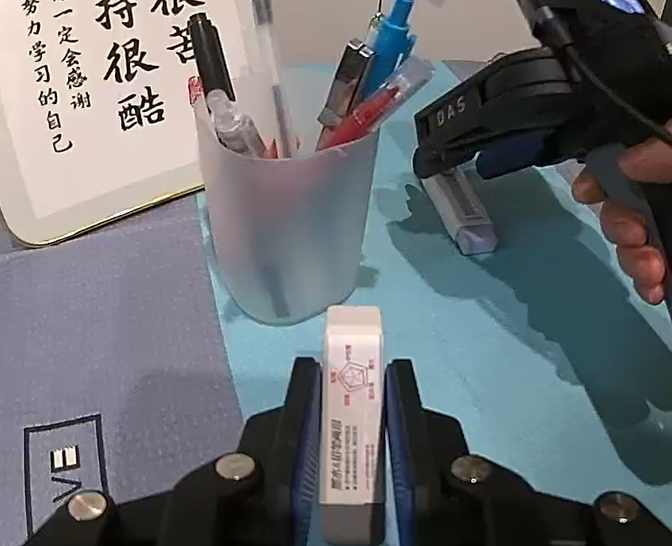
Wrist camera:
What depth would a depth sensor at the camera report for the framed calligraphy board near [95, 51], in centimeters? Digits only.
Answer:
23.1
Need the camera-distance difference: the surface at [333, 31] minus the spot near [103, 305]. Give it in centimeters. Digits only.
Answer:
35.8
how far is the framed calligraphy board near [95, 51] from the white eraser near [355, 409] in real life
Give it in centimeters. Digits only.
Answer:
24.0
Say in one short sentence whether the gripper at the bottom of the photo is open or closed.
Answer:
The gripper is partly open, with its jaws closed around an object.
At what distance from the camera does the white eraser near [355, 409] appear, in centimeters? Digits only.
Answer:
11.5
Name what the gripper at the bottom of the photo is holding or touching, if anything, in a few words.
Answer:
A white eraser with printed sleeve
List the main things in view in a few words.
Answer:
Pen cup with pens, two erasers, framed calligraphy, teal mat, grey cloth, another gripper, a hand
